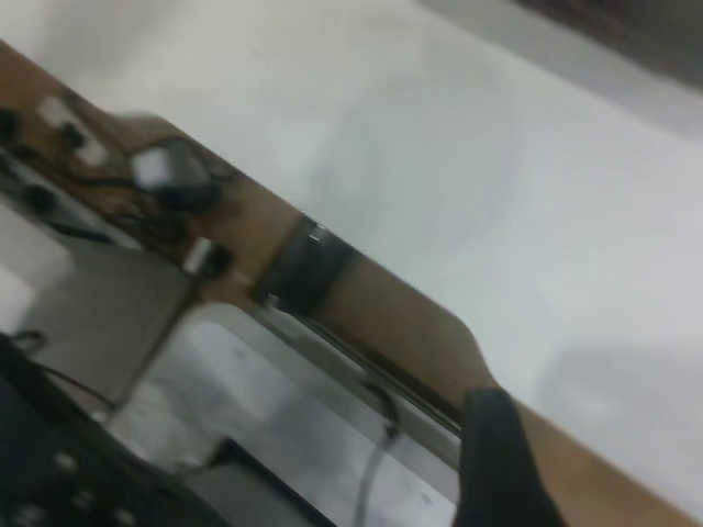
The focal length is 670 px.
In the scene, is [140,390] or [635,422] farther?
[140,390]

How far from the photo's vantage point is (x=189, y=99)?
564 mm

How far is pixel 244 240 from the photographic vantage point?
0.532m

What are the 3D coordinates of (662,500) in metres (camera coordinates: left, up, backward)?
(-0.200, -0.146, -0.424)

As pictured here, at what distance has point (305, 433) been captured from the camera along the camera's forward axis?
0.493 meters

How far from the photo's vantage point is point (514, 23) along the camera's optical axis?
1.597 ft

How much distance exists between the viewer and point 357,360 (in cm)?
49.3

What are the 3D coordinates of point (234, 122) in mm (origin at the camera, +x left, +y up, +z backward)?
(91, 120, -548)

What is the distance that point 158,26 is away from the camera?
58.1 cm

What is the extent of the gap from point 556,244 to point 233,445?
0.279 metres

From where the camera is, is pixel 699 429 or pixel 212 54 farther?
pixel 212 54

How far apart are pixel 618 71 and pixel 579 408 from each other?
0.230 m

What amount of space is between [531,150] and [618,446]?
0.207m

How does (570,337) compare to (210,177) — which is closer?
(570,337)

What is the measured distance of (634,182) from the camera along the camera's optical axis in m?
0.449

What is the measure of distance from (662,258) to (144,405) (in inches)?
15.61

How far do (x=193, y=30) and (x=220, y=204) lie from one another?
0.155m

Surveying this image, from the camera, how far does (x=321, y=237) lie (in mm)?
512

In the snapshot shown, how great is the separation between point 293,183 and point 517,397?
232 mm

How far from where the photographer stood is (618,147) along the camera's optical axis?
45.5 cm

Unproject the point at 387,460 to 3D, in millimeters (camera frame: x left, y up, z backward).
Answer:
(-29, -136, -474)
